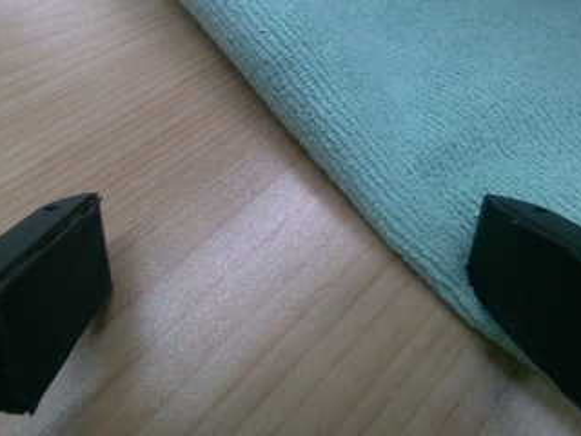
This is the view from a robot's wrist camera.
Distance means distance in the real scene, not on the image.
Q: Please compute the straight-line distance between pixel column 240, row 97 and pixel column 434, row 309. No need to be exact.
A: About 8 centimetres apart.
Q: Pixel column 215, row 197 or pixel column 509, row 224: which one is nearer the camera?
A: The nearer one is pixel column 509, row 224.
Q: What's the range from the camera to pixel column 146, row 195? No need to be exact.
A: Its depth is about 10 centimetres.
Q: Please verify whether the lens is less than 7.1 centimetres from pixel column 240, row 97. True or false?
A: False.
Q: Find the distance between pixel column 456, row 297 and pixel column 509, row 224. No need to be exact.
A: It comes to 2 centimetres.
